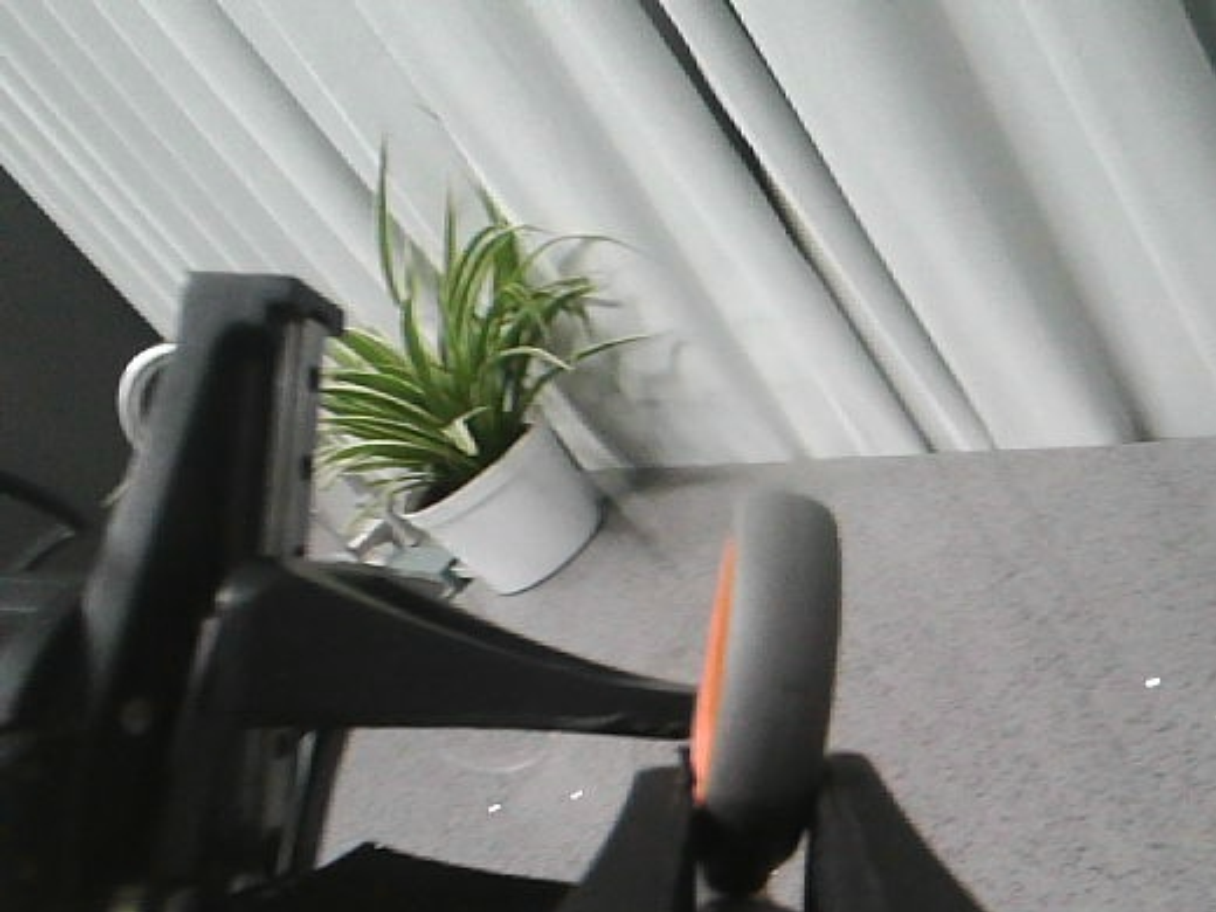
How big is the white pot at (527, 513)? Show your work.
Physical span ≈ 15.0 cm
Edge pixels: (460, 558), (582, 471)
Span in pixels = √((582 - 460)² + (558 - 471)²) = 150 px
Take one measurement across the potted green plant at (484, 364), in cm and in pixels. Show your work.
Physical span ≈ 31.1 cm
Edge pixels: (435, 538), (523, 227)
Span in pixels = √((523 - 435)² + (538 - 227)²) = 323 px
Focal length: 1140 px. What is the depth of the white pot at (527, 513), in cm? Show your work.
Distance = focal length × physical span / span in pixels = 1140 × 15.0 / 150 = 114.0 cm
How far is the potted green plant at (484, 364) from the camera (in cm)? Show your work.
Distance = focal length × physical span / span in pixels = 1140 × 31.1 / 323 = 109.8 cm
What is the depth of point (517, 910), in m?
0.190
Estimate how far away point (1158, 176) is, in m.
0.600
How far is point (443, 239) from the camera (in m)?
1.136
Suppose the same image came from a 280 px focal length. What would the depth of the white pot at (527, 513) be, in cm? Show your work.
Distance = focal length × physical span / span in pixels = 280 × 15.0 / 150 = 28.0 cm
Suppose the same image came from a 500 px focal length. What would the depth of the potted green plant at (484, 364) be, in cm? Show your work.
Distance = focal length × physical span / span in pixels = 500 × 31.1 / 323 = 48.1 cm
